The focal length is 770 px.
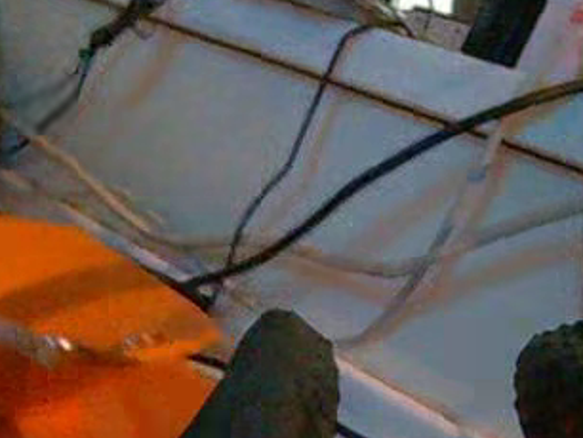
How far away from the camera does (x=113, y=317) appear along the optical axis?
1.348 ft

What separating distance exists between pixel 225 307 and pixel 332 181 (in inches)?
4.16

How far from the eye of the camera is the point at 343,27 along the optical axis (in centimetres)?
46.7

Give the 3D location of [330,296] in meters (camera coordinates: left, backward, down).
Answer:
(-0.024, -0.473, 0.049)

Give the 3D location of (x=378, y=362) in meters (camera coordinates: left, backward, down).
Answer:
(-0.052, -0.452, 0.087)

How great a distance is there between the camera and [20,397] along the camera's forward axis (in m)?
0.327

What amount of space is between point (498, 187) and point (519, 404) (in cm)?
32.2

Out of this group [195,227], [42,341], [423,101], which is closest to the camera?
[42,341]

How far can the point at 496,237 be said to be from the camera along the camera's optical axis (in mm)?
404

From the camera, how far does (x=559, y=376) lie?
88 mm

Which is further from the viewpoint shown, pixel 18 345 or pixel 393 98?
pixel 393 98

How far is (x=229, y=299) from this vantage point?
493mm

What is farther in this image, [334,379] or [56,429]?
[56,429]

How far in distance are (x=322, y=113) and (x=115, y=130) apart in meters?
0.192

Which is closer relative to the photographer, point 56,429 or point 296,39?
point 56,429

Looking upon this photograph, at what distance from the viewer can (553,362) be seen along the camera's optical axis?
0.090m

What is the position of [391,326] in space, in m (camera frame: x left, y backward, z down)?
(-0.059, -0.448, 0.064)

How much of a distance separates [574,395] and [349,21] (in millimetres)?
405

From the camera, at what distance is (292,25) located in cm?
49.2

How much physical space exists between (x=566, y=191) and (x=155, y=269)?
0.270 m

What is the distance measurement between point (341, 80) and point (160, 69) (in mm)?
170

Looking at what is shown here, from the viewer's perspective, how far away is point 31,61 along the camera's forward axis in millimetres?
677

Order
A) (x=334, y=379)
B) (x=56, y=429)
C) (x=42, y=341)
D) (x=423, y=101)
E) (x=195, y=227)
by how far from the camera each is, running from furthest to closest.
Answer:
1. (x=195, y=227)
2. (x=423, y=101)
3. (x=56, y=429)
4. (x=42, y=341)
5. (x=334, y=379)
